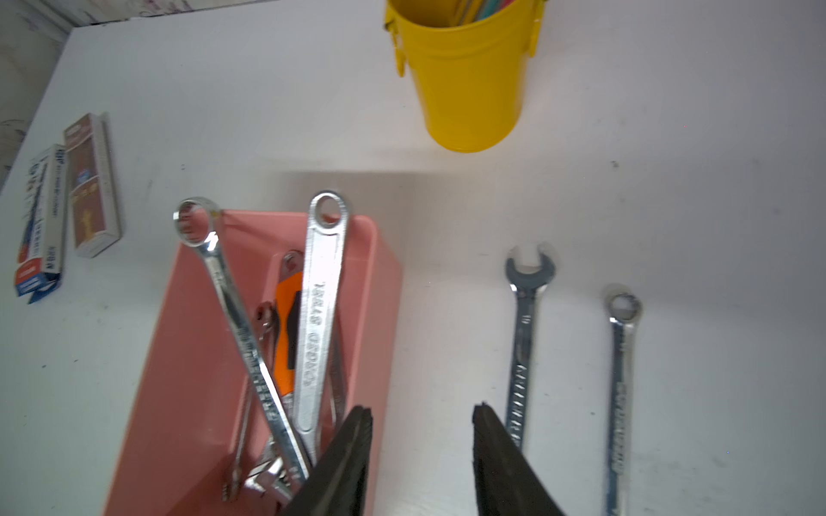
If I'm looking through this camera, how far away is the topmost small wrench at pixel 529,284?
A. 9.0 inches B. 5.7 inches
A. 9.0 inches
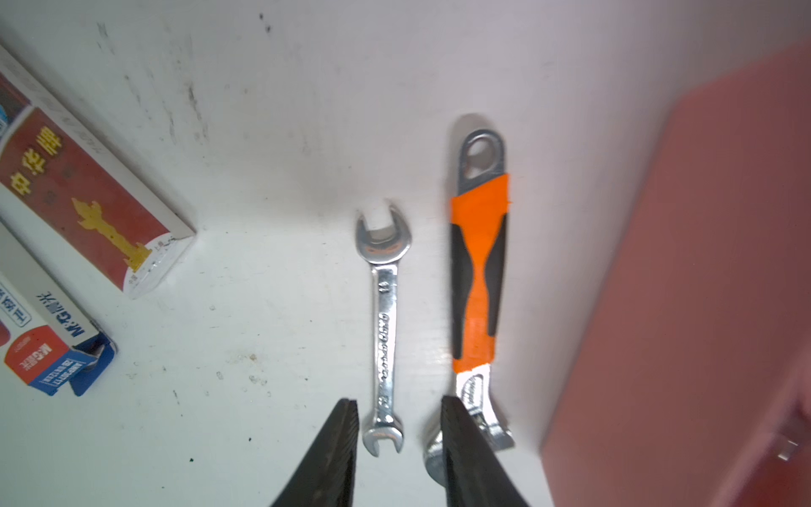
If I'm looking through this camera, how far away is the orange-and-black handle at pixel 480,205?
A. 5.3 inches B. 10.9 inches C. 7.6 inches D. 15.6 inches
A. 5.3 inches
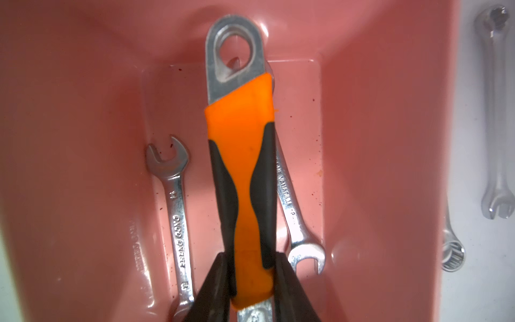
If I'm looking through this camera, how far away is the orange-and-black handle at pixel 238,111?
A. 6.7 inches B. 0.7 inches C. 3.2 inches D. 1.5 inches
C. 3.2 inches
